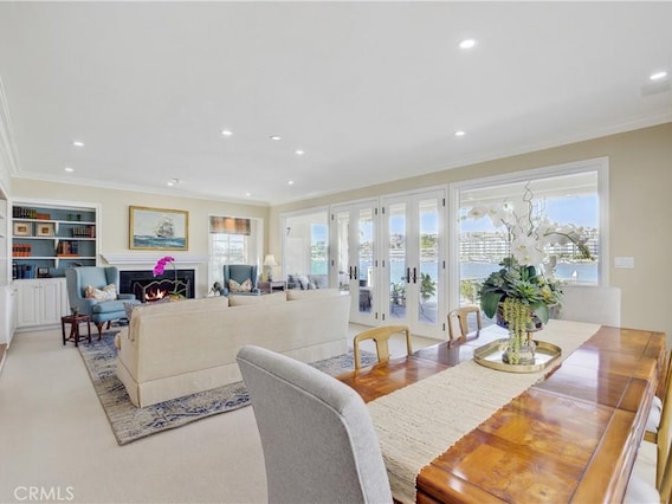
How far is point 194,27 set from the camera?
2.11 meters

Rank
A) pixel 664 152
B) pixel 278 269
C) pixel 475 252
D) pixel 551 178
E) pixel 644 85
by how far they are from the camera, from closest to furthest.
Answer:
pixel 644 85, pixel 664 152, pixel 551 178, pixel 475 252, pixel 278 269

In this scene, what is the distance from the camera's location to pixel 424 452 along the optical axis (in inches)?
34.3

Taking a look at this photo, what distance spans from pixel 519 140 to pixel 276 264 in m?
5.49

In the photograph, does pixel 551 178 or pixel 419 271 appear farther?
pixel 419 271

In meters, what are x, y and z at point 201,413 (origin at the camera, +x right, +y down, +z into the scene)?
(-1.00, 1.21, 2.72)

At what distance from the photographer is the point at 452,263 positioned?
489cm

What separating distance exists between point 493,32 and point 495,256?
122 inches

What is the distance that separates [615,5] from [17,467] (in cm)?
417

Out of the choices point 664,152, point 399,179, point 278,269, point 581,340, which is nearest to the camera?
point 581,340

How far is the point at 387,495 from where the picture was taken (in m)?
0.71

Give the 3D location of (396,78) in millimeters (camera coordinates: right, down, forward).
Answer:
(455, -1282, 2614)

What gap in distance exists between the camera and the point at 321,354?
4.00m

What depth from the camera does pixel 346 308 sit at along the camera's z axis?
4.23 meters

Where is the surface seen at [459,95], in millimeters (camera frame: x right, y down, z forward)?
(1012, -1278, 2861)

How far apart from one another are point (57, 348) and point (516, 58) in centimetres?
582

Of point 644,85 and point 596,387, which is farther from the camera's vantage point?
point 644,85

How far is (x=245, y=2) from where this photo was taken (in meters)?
1.89

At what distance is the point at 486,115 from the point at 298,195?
474 centimetres

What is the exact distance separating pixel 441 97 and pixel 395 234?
9.83 ft

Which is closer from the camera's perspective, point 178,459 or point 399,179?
point 178,459

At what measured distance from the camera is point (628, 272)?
134 inches

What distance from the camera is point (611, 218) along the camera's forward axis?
3.50 meters
